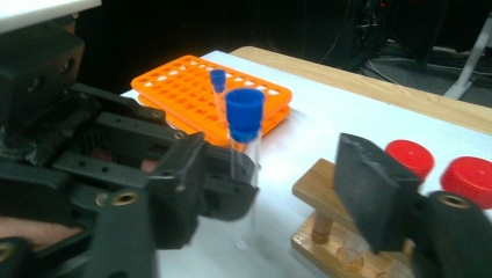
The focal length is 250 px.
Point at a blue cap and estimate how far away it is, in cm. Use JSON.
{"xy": [245, 99], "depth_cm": 10.4}
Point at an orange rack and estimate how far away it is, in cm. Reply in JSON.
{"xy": [174, 89], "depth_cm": 37.4}
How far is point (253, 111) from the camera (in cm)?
10.3
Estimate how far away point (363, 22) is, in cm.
160.9
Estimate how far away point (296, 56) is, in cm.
159.1
